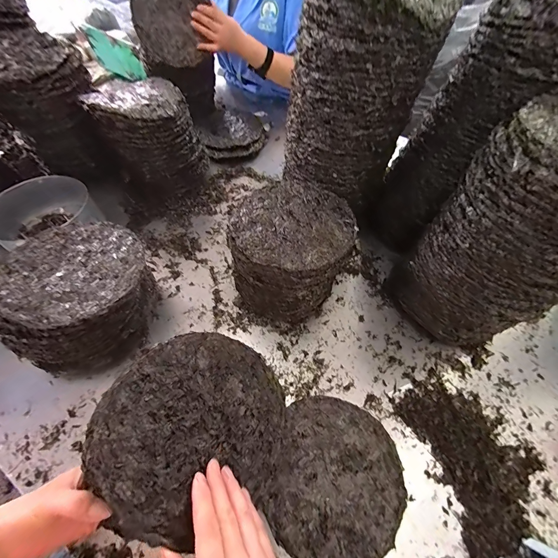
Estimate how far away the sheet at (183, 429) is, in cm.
29.4
